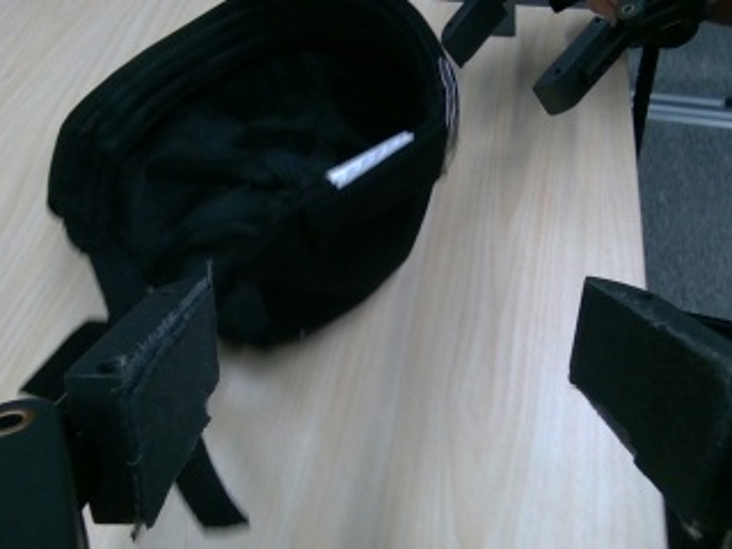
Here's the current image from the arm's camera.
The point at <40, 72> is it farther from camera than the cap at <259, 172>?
yes

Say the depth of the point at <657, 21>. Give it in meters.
0.214 m

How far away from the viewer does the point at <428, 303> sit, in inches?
9.5 in

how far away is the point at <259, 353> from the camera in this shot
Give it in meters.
0.230 m

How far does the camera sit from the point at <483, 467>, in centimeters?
20.1 cm

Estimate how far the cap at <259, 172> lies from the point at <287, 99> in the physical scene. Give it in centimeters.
6.3 cm

